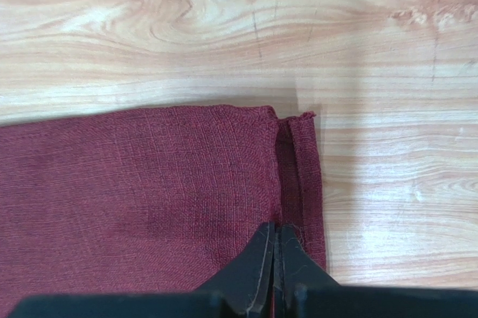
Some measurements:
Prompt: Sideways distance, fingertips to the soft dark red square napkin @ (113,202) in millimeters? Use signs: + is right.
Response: -78

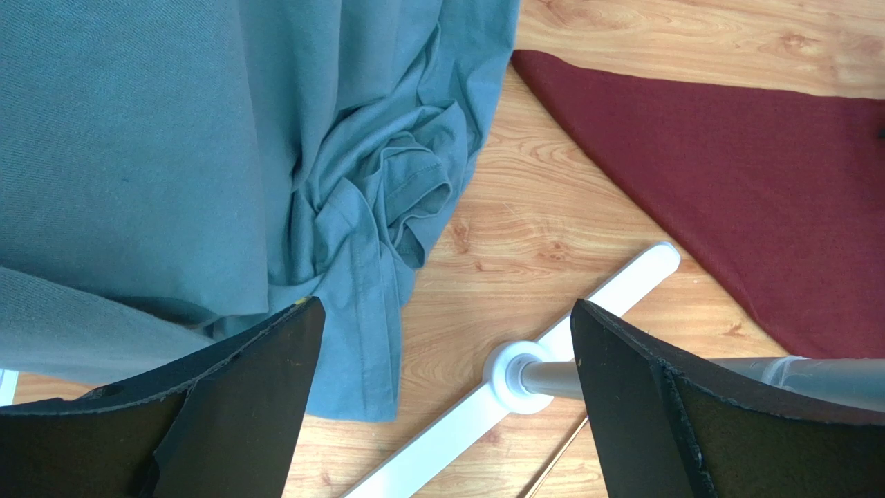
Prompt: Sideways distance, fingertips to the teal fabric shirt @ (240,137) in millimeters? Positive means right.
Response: -82

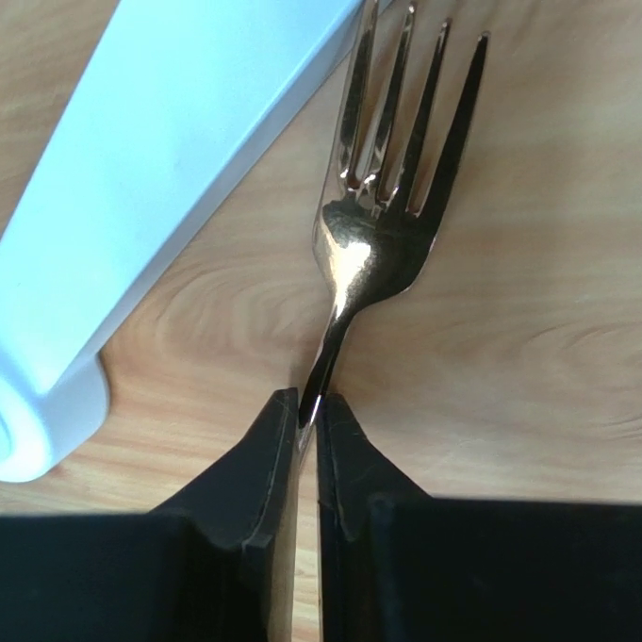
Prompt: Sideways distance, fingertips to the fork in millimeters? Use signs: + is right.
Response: 13

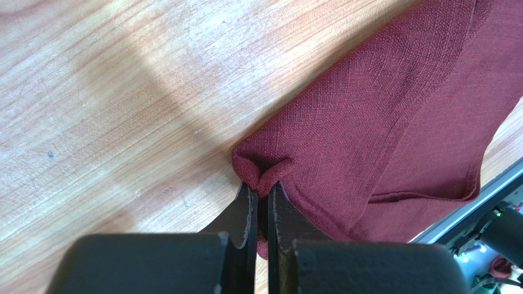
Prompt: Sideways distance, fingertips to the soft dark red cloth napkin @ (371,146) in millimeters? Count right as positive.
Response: 73

